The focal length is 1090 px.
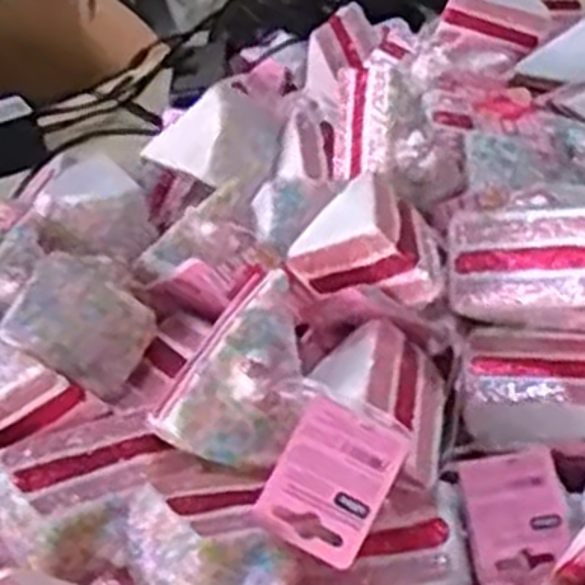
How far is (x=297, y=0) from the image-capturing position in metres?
1.080

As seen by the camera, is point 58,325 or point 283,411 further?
point 58,325

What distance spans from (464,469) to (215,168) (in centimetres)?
26.5

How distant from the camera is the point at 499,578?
18.44 inches

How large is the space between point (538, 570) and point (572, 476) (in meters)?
0.053

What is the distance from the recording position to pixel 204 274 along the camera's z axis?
526mm

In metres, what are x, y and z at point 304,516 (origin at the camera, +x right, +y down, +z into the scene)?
(0.005, 0.090, 0.436)

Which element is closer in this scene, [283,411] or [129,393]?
[283,411]

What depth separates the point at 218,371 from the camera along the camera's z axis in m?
0.449

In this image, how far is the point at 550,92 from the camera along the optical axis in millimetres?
724

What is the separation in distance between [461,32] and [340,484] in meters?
0.460

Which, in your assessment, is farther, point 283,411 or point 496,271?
point 496,271

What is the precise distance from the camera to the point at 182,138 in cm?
64.8

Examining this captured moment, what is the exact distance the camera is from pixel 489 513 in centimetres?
47.8

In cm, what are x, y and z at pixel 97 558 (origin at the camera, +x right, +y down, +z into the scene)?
(-7.9, 10.9, 45.1)

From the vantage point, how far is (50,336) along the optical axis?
502mm

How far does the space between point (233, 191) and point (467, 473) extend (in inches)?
8.29

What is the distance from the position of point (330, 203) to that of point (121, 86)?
47.4 centimetres

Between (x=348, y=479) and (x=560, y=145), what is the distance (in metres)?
0.338

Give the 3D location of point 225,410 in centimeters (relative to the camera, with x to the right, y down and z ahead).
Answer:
(-2.7, 4.9, 45.0)

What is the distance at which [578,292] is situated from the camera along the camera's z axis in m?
0.493
